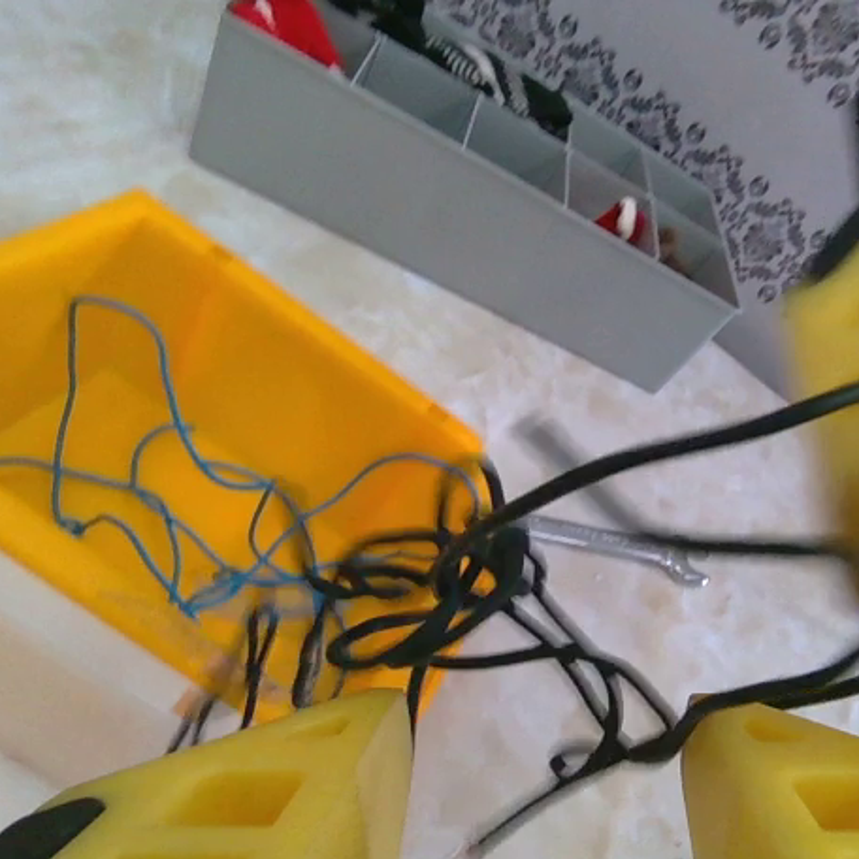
Input: What's the remaining forward stroke to the shiny metal wrench at pixel (573,535)? Use a full sentence.
Output: Moving straight along its axis, the tool tip reaches the level of the shiny metal wrench at pixel (573,535) after 0.240 m.
Input: What's the remaining forward stroke to the yellow bin at pixel (283,400)? Use a full sentence.
Output: Moving straight along its axis, the tool tip reaches the level of the yellow bin at pixel (283,400) after 0.177 m.
Input: Is the gripper to the left of the yellow bin at pixel (283,400) in the image?
Output: No
Input: How much lateral travel brings the tool tip in line with the shiny metal wrench at pixel (573,535)? Use a full sentence.
Output: The left/right gap between the gripper fingers and the shiny metal wrench at pixel (573,535) measures 0.013 m right.
